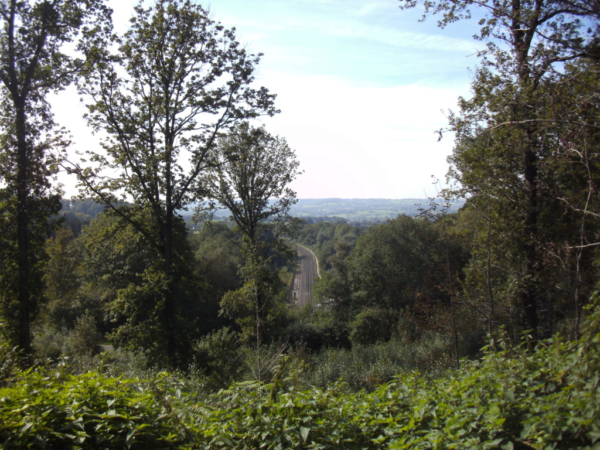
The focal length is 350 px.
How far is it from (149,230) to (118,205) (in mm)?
1430

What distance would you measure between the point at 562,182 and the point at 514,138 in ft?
4.62

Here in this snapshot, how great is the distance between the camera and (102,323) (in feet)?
102

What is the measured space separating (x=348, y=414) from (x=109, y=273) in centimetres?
2764

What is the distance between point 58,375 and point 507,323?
8.95 m

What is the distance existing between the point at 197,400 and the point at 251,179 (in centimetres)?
1581

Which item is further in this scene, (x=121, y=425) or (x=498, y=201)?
(x=498, y=201)

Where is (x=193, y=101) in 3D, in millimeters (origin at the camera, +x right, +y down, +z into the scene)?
(-4111, -4764, 13523)

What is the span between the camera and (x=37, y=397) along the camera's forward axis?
299cm

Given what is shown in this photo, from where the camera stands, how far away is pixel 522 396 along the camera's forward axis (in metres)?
3.12

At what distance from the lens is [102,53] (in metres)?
12.1

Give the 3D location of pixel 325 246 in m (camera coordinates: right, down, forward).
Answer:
(4.91, 4.24, 67.81)

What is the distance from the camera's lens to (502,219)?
8.48 meters

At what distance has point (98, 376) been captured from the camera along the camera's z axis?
3.73 m

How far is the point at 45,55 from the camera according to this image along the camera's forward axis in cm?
1065

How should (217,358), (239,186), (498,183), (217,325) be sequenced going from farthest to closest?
1. (217,325)
2. (239,186)
3. (217,358)
4. (498,183)

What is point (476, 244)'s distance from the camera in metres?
9.45

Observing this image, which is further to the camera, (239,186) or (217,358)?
(239,186)

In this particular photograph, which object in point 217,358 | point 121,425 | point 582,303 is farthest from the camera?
point 217,358

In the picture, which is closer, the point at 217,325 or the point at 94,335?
the point at 94,335

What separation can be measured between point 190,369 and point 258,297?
5.37 meters

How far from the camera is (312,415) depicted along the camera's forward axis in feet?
11.4

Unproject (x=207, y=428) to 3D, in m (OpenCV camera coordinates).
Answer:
(-0.88, 1.93, 3.34)
